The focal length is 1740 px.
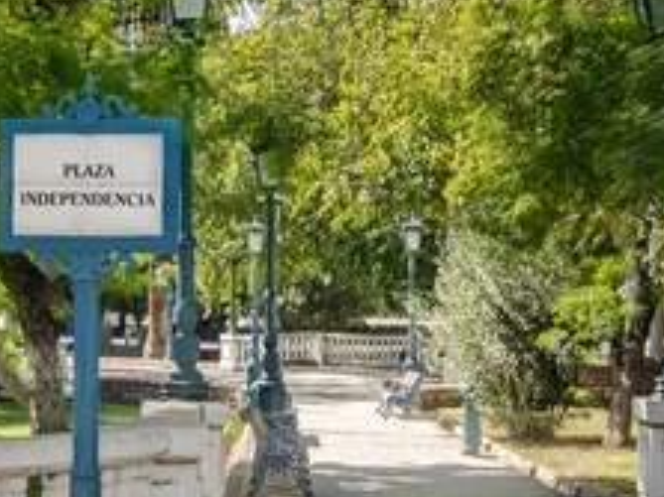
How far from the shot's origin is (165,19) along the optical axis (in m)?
15.1

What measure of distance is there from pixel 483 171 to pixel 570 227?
25.5 feet

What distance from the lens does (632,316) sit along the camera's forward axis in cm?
2646

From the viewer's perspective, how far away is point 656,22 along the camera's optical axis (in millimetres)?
14200

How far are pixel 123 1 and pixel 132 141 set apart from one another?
7.83 m

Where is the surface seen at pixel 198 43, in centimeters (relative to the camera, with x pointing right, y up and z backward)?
(-115, 177, -1492)

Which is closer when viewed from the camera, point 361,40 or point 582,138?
point 582,138

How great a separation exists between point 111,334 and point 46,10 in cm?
6363

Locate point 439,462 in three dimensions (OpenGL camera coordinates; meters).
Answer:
(1.50, -3.06, -25.35)

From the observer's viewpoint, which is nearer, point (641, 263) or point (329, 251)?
point (641, 263)

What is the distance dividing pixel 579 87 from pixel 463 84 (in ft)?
16.1

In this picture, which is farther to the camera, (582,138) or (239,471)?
(239,471)

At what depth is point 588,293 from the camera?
25.1 m

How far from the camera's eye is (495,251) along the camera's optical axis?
27.8 metres

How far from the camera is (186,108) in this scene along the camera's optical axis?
14.9m

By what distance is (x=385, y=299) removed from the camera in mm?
63772

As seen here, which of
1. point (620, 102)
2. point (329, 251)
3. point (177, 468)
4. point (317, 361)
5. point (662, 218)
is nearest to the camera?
point (177, 468)

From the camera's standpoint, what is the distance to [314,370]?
59496 millimetres

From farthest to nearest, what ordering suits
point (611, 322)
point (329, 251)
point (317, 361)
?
point (317, 361) > point (329, 251) > point (611, 322)

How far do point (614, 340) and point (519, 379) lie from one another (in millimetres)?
6893

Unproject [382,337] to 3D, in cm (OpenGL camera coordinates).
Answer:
(178, -321, -6358)

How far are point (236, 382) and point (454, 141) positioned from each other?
23.2 metres

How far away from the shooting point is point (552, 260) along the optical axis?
27918mm
